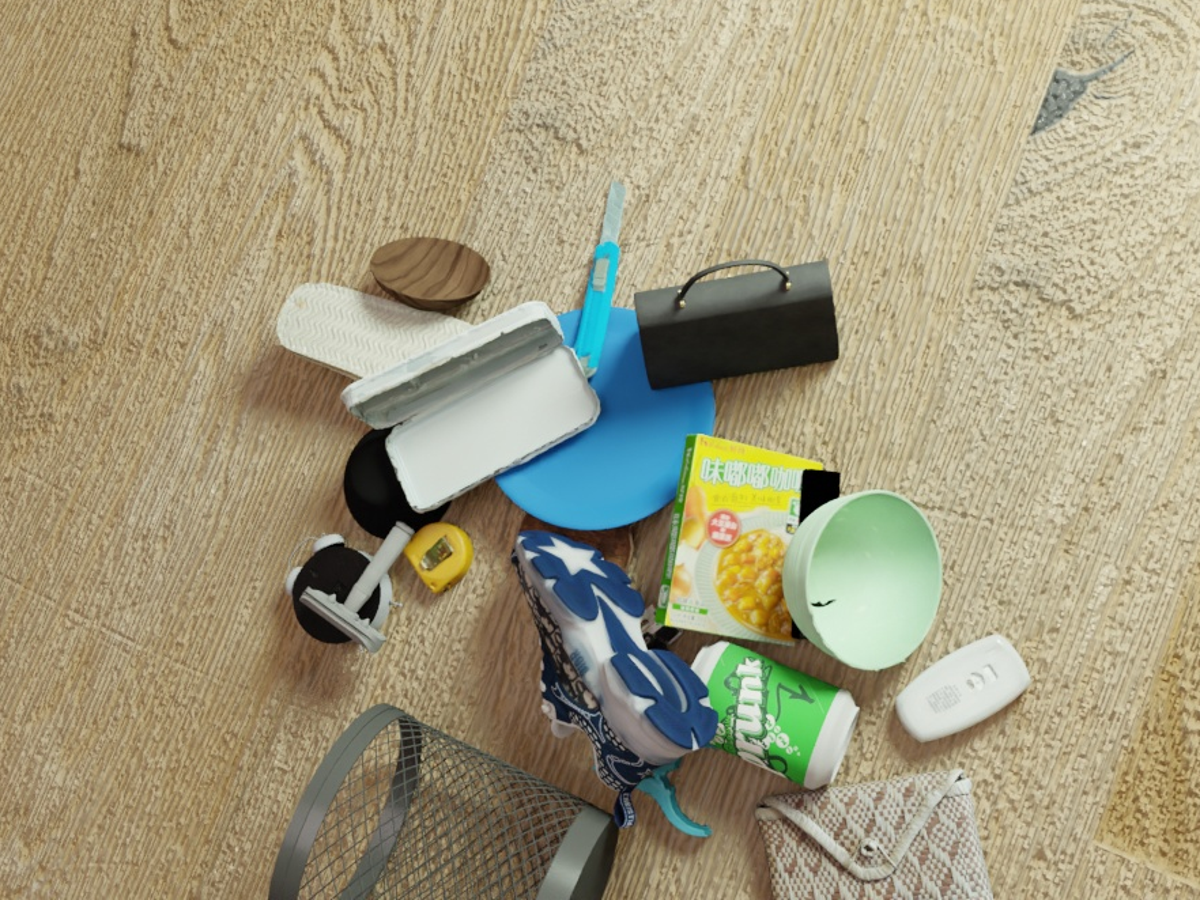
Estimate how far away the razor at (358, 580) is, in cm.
118.7
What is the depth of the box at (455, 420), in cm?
113.9
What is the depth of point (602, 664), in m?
1.03
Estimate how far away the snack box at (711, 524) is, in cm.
109.7
